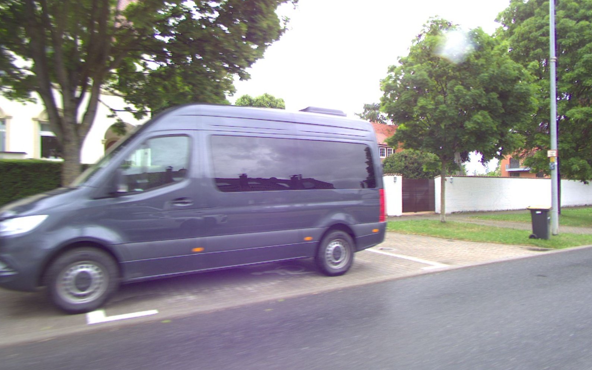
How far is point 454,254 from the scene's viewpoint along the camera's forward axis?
776cm

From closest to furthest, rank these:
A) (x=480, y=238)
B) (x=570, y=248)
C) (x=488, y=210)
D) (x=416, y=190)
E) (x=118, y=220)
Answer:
(x=118, y=220), (x=570, y=248), (x=480, y=238), (x=416, y=190), (x=488, y=210)

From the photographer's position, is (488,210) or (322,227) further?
(488,210)

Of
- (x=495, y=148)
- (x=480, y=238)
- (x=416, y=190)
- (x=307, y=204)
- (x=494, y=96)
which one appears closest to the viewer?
(x=307, y=204)

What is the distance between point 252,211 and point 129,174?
5.61ft

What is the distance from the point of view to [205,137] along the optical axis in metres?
5.01

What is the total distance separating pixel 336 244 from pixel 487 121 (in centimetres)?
854

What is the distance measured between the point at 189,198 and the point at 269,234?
1256 millimetres

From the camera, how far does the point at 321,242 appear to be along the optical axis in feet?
19.3

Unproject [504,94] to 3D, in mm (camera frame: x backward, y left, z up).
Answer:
(-12310, -6899, 2903)

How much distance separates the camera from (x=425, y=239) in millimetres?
9714

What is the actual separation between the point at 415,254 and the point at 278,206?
372 centimetres

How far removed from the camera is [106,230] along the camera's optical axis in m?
4.30

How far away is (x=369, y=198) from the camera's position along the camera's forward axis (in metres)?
6.45

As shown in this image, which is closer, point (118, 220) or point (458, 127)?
point (118, 220)

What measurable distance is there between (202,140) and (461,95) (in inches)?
371

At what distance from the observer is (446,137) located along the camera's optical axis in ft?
42.9

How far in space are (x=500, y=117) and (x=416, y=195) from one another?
26.4ft

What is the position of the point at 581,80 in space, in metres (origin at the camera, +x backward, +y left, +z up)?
(-14.77, -11.33, 3.98)

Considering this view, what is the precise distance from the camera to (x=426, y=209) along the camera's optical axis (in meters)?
20.9

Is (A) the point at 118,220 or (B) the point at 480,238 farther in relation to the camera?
(B) the point at 480,238

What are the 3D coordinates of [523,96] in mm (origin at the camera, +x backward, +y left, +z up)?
(-11717, -7162, 2690)

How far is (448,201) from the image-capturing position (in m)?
20.8
